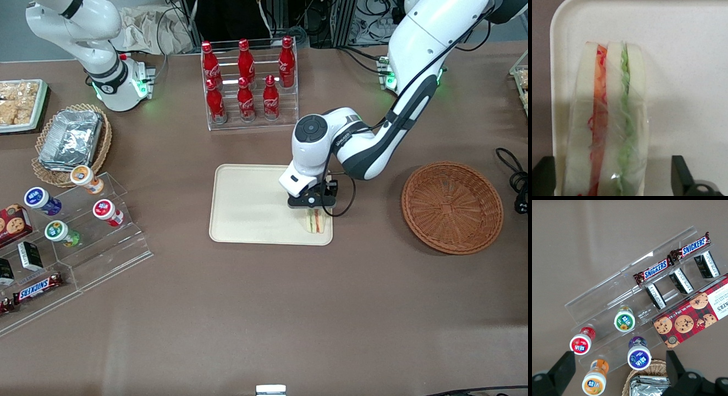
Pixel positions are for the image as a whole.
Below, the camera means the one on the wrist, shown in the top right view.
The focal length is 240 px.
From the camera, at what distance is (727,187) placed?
0.685ft

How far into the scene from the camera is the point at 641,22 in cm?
19.8

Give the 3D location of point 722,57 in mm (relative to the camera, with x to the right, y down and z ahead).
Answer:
(78, -34, 194)

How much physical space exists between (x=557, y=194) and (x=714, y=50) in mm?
191

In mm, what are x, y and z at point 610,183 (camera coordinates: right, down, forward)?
(-12, 52, 147)

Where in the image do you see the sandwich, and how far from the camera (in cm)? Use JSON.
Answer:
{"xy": [608, 130], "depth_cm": 16.1}

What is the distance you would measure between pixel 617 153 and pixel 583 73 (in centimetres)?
6.4

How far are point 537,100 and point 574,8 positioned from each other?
91 mm

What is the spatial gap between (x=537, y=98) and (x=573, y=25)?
7.6 cm

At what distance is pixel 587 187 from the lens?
5.78 inches

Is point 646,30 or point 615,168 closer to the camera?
point 615,168

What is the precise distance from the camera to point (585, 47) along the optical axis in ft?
0.637

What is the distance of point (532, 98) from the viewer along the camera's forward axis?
224mm

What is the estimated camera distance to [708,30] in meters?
0.192

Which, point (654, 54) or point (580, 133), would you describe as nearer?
point (580, 133)

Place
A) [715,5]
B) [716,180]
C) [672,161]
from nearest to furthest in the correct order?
[672,161] < [715,5] < [716,180]

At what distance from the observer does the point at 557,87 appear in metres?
0.211

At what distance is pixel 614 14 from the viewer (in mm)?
200
